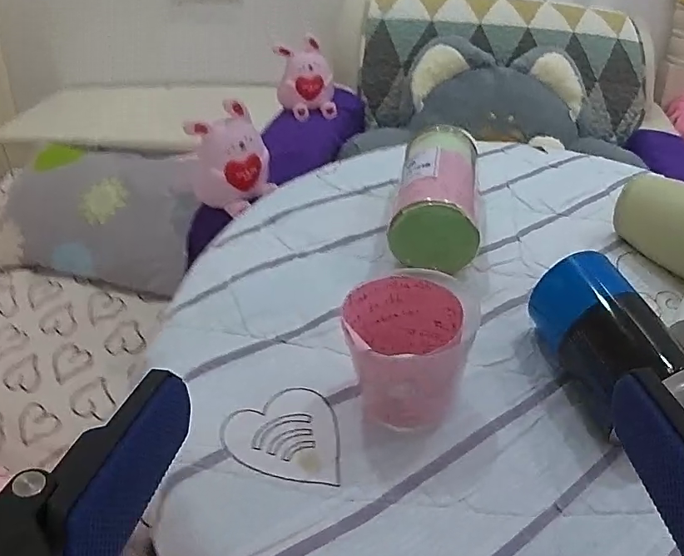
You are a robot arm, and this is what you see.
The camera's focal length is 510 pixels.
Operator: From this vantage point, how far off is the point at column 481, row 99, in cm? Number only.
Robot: 95.7
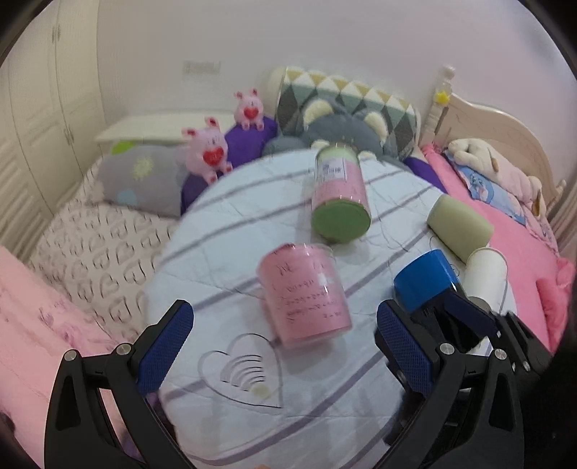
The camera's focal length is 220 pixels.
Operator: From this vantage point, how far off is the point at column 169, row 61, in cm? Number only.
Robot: 89.3
